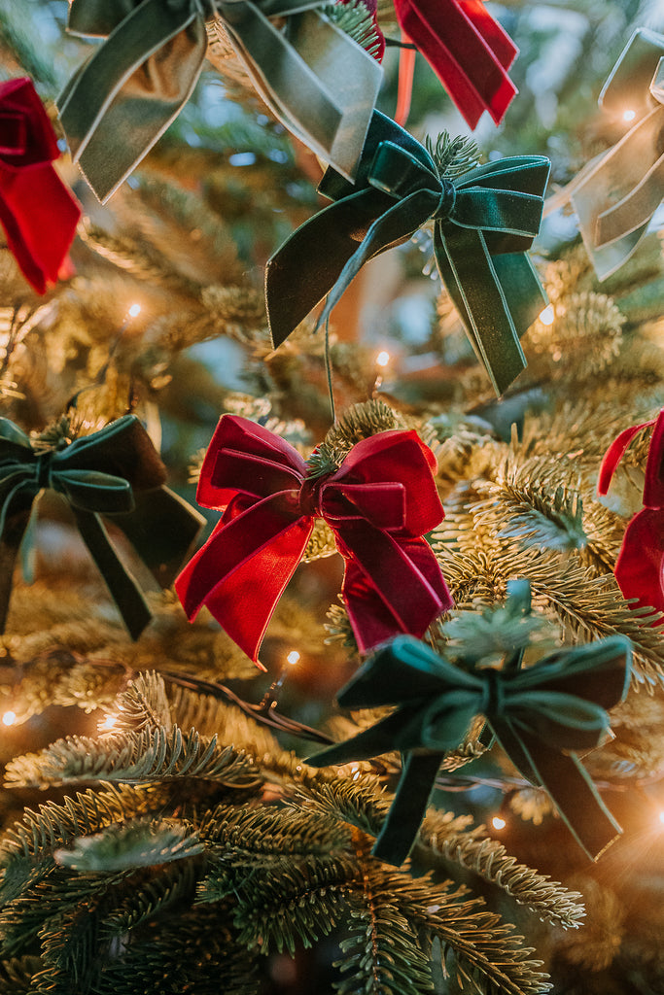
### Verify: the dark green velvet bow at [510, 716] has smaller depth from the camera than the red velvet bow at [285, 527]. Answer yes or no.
Yes

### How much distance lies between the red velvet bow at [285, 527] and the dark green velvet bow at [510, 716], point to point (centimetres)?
13.1 cm

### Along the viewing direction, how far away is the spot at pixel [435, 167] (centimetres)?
32.3 cm

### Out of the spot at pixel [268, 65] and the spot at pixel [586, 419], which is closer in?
The spot at pixel [268, 65]

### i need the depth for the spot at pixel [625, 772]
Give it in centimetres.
44.2 cm

